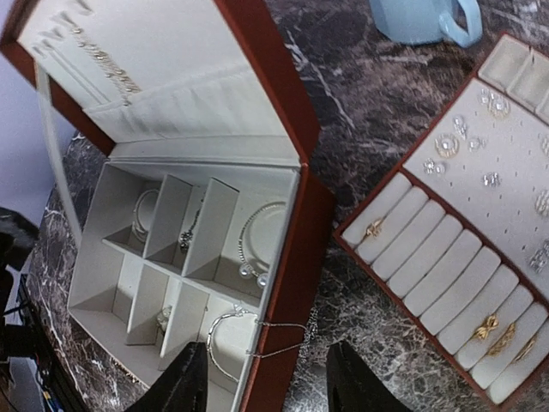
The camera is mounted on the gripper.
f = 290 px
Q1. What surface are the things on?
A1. They are on a dark, marble-patterned surface with pale veins.

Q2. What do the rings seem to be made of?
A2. Gold-coloured metal

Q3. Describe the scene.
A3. An open reddish-brown jewelry box with pale compartments holds bracelets and other small pieces, with a chain hanging over its side. To the right is a matching tray with rings in padded rows and earrings on a flat panel. Part of a light blue mug shows at the top, and dark gripper tips show at the bottom.

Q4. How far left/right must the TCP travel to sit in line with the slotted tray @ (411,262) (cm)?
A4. 8.2 to the right

